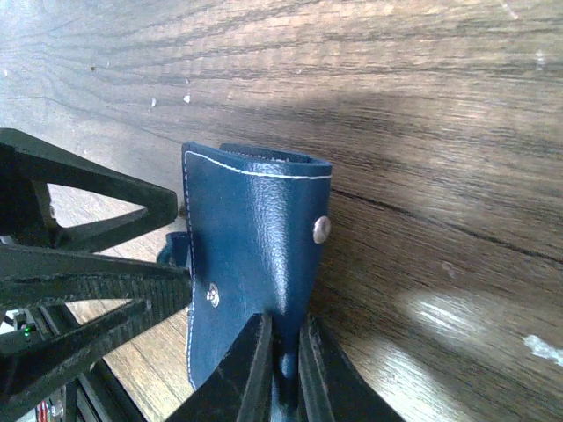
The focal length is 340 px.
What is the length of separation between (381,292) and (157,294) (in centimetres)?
7.3

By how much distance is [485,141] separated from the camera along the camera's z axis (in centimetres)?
8.0

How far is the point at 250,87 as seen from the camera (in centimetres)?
13.2

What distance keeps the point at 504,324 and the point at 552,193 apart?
0.032m

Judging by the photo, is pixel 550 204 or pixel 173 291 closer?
pixel 550 204

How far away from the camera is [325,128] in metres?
0.110

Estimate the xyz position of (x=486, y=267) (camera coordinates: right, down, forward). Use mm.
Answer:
(49, 14, 81)

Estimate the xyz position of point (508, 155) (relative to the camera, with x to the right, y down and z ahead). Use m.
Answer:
(0.052, -0.013, 0.077)

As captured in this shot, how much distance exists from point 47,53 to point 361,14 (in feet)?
1.087

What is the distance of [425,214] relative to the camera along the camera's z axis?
0.296 ft

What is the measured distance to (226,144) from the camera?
0.140 metres

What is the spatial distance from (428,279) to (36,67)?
1.341 ft

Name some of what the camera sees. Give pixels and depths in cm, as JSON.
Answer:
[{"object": "wooden table", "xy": [423, 113], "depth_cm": 8.9}, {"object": "blue card holder", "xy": [256, 256], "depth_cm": 8.8}]

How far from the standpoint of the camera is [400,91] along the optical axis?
9.2cm

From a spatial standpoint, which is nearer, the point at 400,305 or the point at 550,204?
the point at 550,204

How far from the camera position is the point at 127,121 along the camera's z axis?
0.207 meters

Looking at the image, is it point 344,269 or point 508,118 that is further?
point 344,269

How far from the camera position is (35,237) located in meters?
0.154
